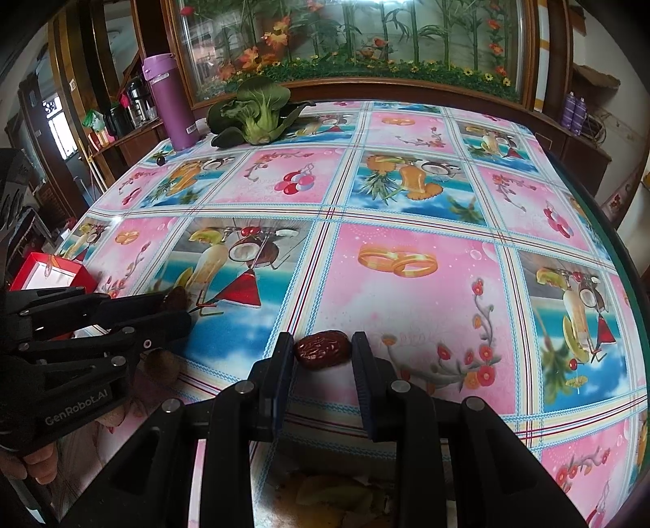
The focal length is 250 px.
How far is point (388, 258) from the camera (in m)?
0.164
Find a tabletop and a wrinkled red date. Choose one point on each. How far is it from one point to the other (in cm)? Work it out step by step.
Tabletop: at (406, 309), depth ≈ 13.9 cm
Wrinkled red date: at (323, 350), depth ≈ 11.5 cm
Gap in the image plane ≈ 5.1 cm
Depth gap = 13.9 − 11.5 = 2.4 cm
Straight-line distance = √(gap in the image plane² + depth gap²) = √(5.1² + 2.4²) = 5.6 cm
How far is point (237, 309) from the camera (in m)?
0.151
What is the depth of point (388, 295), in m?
0.146
